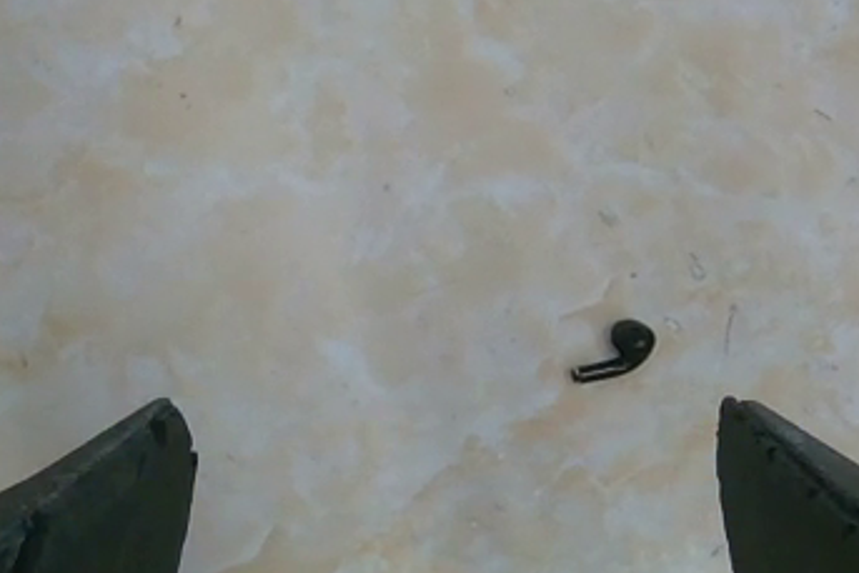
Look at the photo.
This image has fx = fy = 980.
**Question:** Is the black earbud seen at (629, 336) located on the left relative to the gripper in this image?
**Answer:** no

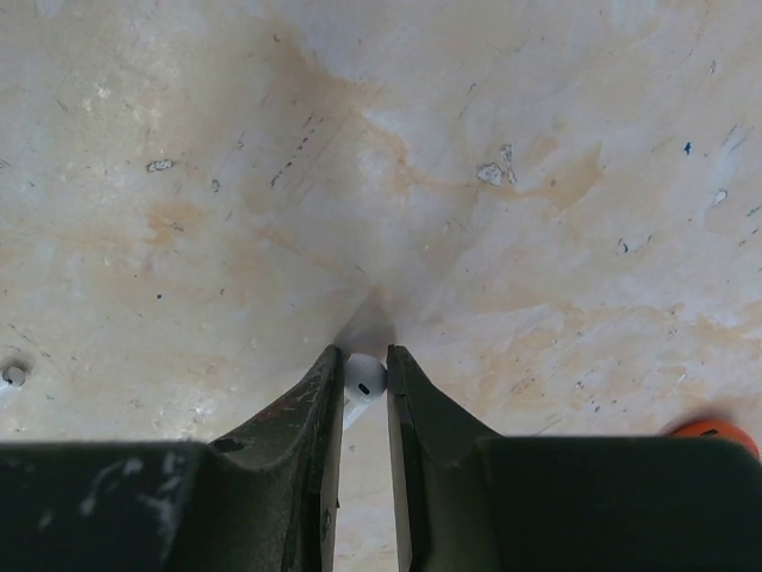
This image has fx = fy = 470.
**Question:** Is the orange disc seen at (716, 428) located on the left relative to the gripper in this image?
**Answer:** no

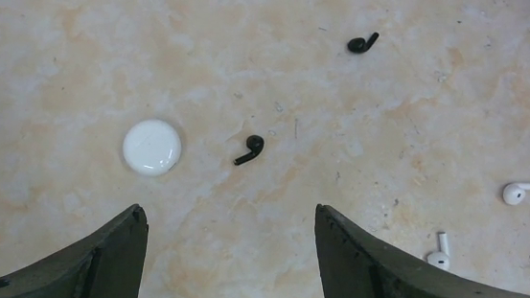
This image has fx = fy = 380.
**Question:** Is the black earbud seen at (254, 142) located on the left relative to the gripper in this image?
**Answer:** no

